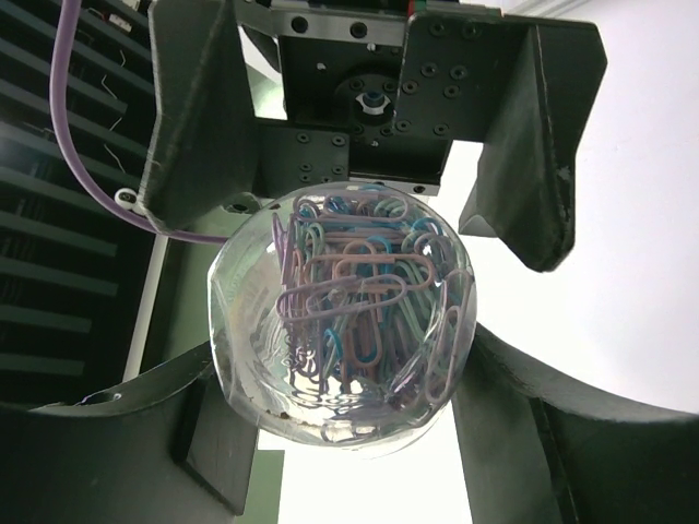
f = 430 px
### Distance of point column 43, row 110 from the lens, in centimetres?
approx. 157.7 centimetres

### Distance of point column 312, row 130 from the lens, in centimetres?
approx. 17.6 centimetres

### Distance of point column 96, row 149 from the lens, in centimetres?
approx. 175.0 centimetres

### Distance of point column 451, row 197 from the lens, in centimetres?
approx. 58.6 centimetres

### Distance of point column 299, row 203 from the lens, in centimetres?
approx. 10.2 centimetres

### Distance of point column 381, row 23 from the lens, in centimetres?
approx. 14.1 centimetres

